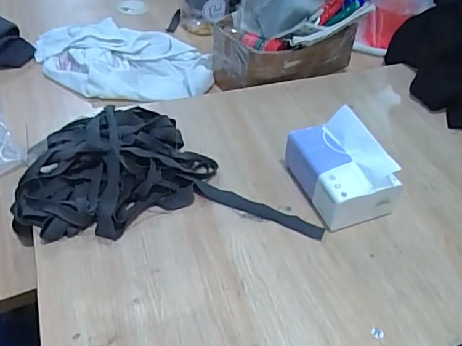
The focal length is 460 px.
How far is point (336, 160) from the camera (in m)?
0.496
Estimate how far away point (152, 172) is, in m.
0.495
